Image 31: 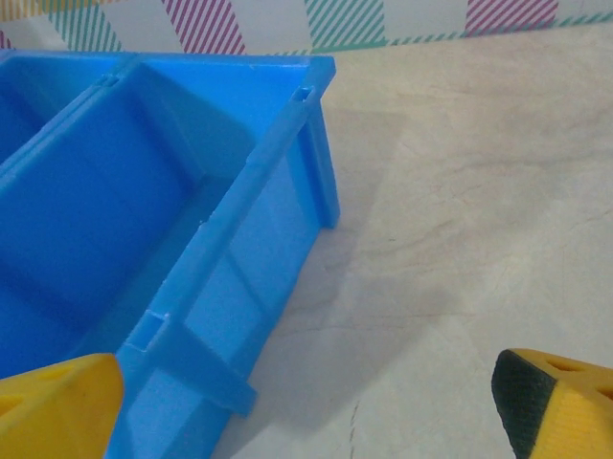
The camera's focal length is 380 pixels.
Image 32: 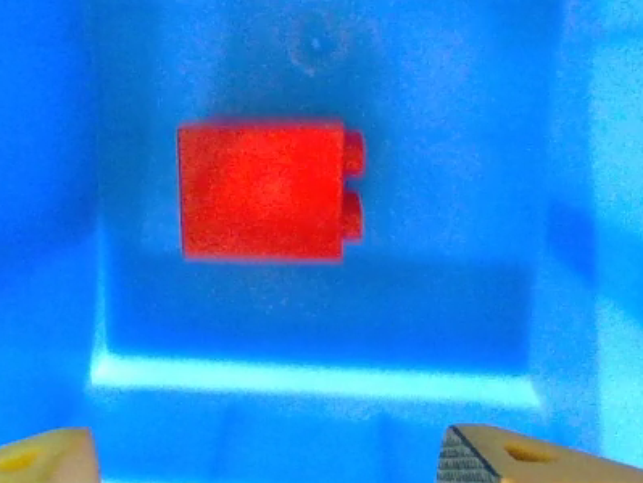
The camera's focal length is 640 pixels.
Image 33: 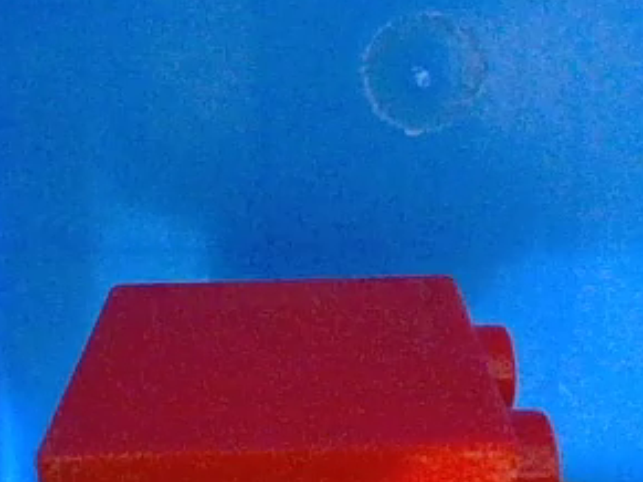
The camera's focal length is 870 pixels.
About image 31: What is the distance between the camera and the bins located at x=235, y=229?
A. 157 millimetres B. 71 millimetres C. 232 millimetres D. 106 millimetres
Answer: A
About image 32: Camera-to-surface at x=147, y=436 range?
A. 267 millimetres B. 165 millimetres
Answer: B
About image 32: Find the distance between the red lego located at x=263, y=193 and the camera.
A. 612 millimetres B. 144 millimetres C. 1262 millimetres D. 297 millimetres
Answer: B
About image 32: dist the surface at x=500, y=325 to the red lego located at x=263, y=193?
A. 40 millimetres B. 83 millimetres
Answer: B
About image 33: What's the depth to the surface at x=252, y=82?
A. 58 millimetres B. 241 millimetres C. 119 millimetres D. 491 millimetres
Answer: C
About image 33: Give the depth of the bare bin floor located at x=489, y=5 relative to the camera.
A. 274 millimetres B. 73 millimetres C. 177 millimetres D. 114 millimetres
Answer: D
